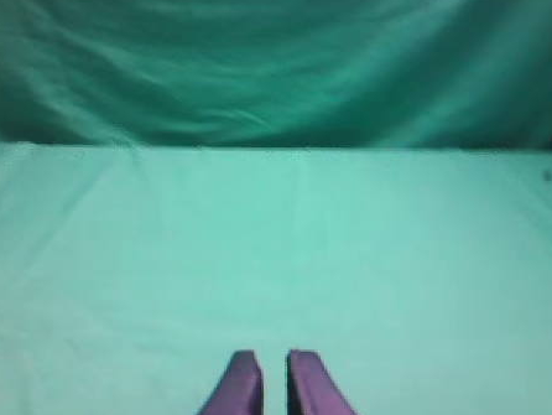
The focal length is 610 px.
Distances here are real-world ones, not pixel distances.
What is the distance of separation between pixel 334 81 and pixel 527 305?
363mm

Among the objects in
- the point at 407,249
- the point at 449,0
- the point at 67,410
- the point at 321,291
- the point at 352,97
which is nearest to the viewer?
the point at 67,410

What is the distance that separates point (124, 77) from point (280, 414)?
511 mm

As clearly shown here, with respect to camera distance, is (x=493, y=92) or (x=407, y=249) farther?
(x=493, y=92)

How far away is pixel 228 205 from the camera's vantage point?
24.52 inches

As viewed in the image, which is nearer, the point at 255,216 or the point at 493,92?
the point at 255,216

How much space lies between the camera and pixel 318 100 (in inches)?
28.94

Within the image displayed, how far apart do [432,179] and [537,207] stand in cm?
10.9

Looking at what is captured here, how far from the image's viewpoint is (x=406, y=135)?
73.7 centimetres

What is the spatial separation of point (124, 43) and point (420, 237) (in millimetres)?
424

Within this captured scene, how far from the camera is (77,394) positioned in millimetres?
400

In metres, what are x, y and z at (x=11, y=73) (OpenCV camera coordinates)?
(-0.332, -0.168, 0.771)

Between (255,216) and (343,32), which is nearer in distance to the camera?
(255,216)

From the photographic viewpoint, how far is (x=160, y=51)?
0.732 metres

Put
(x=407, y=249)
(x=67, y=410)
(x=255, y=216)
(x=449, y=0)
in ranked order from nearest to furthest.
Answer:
(x=67, y=410)
(x=407, y=249)
(x=255, y=216)
(x=449, y=0)

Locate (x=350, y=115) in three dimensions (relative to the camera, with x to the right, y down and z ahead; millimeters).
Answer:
(91, -111, 738)

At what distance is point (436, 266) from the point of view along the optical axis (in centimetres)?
51.0

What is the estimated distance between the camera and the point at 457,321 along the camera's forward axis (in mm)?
447

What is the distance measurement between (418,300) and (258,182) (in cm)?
25.4

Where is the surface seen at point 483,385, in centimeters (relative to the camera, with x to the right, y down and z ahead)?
(13.3, 11.5, 39.1)

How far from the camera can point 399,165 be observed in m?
0.685

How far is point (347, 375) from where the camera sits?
15.91 inches

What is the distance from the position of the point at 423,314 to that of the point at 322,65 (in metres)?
0.359
